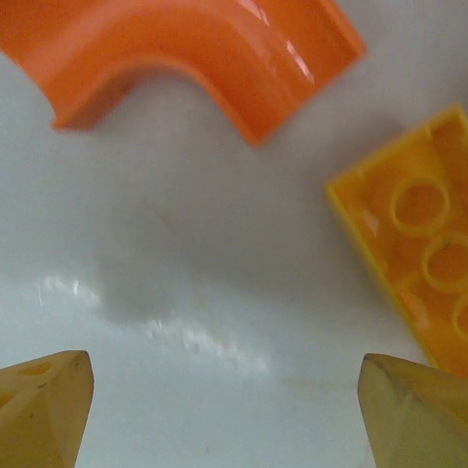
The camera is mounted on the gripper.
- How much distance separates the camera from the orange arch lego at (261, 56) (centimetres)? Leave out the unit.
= 8.8
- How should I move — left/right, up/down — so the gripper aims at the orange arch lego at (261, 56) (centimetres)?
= right: 0.7, then up: 6.9
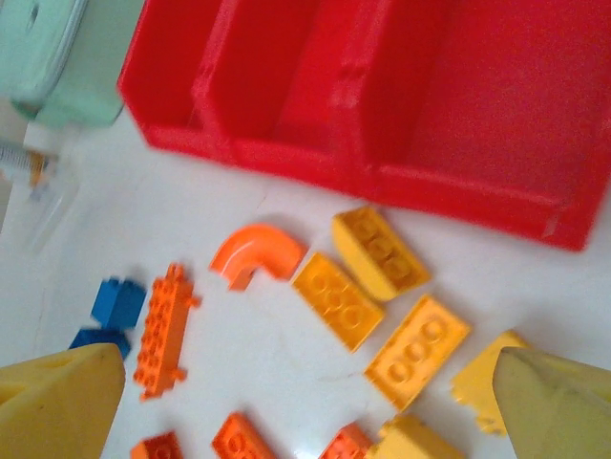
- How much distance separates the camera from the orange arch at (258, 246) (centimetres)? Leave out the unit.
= 29.3
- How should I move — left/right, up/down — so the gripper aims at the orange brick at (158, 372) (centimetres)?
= left: 12.8, then down: 18.1
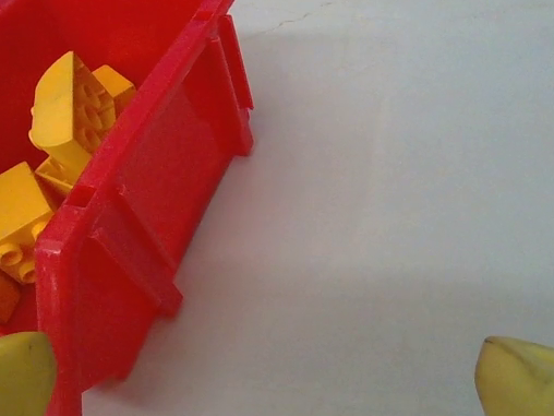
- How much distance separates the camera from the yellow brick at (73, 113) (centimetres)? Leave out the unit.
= 16.3
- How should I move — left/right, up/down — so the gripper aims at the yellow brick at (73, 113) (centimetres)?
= left: 7.3, then up: 3.0
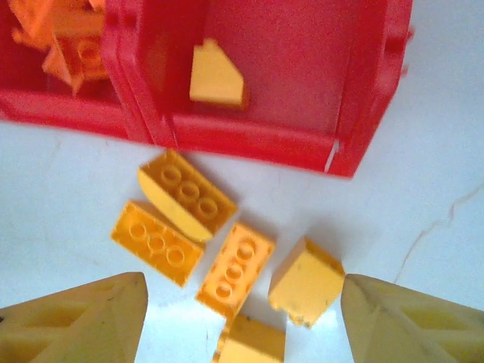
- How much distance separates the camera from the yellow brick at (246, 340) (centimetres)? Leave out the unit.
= 19.2
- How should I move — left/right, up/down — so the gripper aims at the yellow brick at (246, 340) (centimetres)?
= right: 0.2, then down: 10.6
